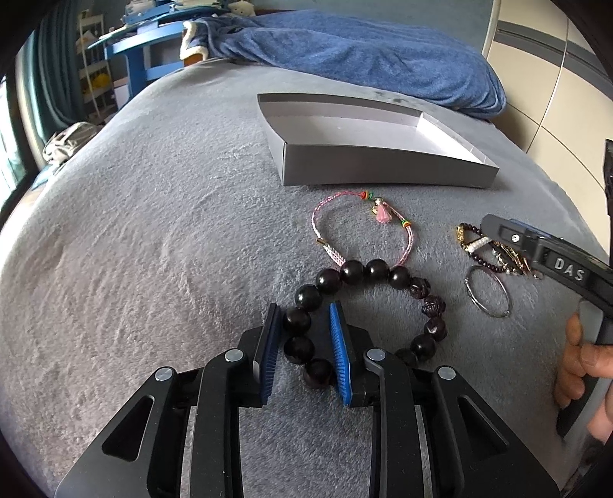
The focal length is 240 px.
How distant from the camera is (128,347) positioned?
89 millimetres

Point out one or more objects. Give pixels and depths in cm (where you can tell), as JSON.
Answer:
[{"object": "shallow grey box", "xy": [383, 168], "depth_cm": 18.7}, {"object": "silver bangle", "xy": [488, 293]}, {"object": "beige wall panel", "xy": [558, 97]}, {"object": "dark wooden bead bracelet", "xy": [352, 272]}, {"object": "blue blanket", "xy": [364, 53], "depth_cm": 62.0}, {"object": "pink cord bracelet", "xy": [325, 233]}]

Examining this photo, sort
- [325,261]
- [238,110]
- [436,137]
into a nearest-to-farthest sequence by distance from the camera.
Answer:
[325,261] → [238,110] → [436,137]

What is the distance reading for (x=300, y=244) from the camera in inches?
5.81

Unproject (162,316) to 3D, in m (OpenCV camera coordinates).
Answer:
(-0.076, 0.033, 0.105)

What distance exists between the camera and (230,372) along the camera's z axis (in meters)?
0.066

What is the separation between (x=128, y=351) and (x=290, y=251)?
11.1cm

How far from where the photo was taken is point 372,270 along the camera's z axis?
0.131 m

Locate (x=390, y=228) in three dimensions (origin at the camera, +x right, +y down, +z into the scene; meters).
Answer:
(0.063, -0.019, 0.167)

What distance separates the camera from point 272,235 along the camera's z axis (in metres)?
0.149

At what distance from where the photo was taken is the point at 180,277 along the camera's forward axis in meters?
0.122

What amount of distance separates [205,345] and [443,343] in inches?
5.05

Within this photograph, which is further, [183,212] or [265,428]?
[183,212]

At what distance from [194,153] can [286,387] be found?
0.727 ft

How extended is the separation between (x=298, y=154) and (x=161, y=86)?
1.587ft

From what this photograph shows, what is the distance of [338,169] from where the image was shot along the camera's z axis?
0.579 feet

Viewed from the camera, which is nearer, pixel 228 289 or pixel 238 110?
pixel 228 289

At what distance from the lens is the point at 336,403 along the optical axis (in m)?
0.090
